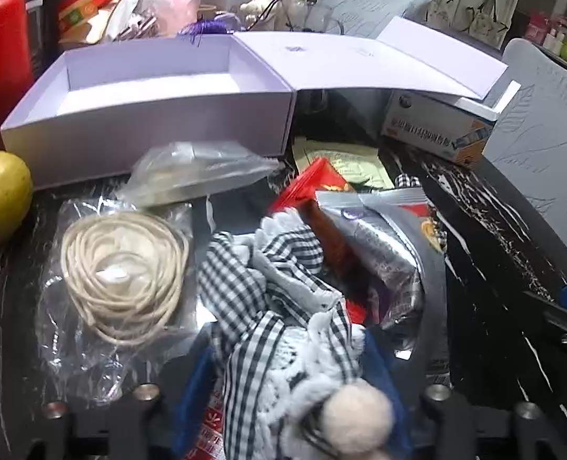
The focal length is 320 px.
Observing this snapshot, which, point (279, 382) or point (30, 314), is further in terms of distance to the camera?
point (30, 314)

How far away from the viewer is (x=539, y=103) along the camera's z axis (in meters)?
0.456

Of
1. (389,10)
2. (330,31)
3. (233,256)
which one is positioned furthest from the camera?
(389,10)

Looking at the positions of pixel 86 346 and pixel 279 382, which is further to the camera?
pixel 86 346

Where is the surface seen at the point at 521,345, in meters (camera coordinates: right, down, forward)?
(0.159, 0.075, 0.163)

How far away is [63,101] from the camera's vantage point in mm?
297

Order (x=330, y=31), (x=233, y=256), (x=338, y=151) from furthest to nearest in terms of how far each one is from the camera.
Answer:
1. (x=330, y=31)
2. (x=338, y=151)
3. (x=233, y=256)

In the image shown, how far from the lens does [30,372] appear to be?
4.31 inches

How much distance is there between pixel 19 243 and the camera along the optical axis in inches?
6.29

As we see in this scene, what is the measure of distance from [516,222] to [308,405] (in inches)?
11.84

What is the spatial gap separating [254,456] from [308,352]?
0.129ft

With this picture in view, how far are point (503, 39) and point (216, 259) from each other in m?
2.899

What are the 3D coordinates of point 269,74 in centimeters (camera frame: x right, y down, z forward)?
(-1.2, -13.6, 26.0)

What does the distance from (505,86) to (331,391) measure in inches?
14.85

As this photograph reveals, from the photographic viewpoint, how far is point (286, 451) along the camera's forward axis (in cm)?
8.2

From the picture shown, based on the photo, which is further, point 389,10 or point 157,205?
point 389,10

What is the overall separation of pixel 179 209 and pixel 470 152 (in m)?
0.303

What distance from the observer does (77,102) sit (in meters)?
0.295

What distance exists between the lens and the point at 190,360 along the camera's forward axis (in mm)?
93

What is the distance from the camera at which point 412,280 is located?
121 mm

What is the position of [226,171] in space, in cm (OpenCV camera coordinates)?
(-3.3, -3.4, 18.4)

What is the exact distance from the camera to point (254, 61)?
296 millimetres

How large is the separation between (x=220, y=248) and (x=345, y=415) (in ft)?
0.234
